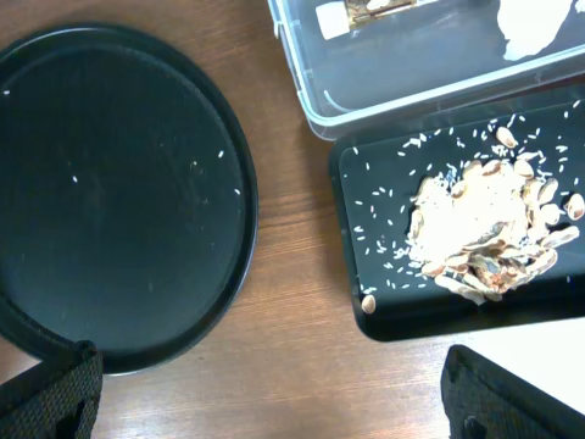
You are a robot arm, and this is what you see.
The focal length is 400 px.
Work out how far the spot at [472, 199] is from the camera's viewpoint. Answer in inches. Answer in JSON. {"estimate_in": 14.4}
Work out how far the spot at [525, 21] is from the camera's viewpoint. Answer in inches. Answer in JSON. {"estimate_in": 13.1}
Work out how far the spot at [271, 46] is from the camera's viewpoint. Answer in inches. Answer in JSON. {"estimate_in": 15.0}
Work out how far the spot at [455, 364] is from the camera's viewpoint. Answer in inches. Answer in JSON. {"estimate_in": 3.6}
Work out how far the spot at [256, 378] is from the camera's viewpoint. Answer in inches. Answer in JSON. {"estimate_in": 16.2}
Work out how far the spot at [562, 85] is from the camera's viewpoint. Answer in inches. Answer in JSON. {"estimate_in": 14.0}
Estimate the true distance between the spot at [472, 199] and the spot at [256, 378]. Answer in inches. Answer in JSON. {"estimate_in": 10.9}
